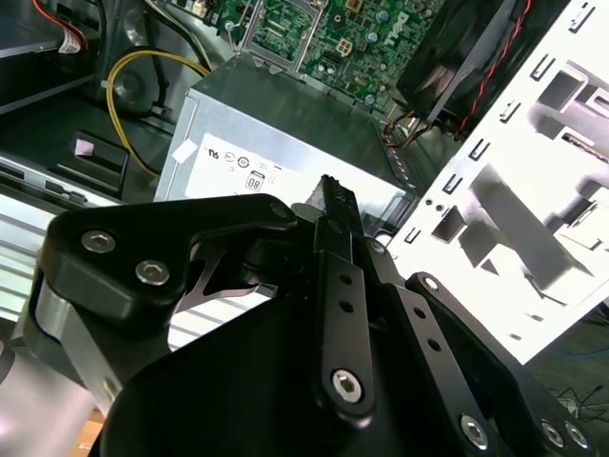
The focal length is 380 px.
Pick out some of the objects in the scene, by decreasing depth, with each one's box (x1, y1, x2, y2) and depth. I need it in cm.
white metal computer panel: [389, 0, 609, 363], 36.1 cm
green circuit board: [182, 0, 445, 113], 30.5 cm
yellow cable: [106, 50, 210, 176], 27.0 cm
black cooling fan: [397, 0, 569, 132], 21.5 cm
silver power supply unit: [155, 55, 416, 235], 20.5 cm

